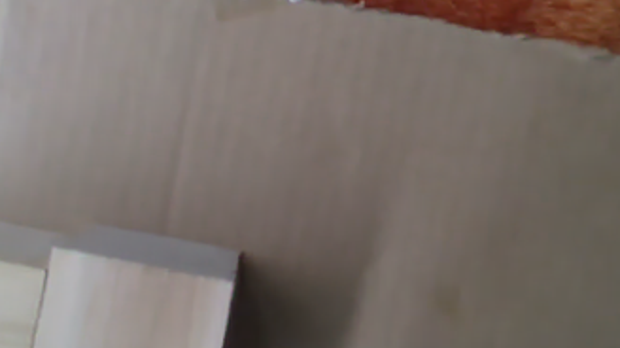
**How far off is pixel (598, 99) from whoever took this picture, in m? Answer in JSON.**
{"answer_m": 0.332}

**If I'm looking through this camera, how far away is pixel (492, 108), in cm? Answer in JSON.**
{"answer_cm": 33.0}

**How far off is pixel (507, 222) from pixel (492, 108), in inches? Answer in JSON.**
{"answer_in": 1.7}

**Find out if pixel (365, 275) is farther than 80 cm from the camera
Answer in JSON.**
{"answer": false}

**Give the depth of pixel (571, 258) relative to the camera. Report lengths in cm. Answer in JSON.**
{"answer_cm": 33.5}

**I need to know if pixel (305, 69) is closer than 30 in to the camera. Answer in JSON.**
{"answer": true}

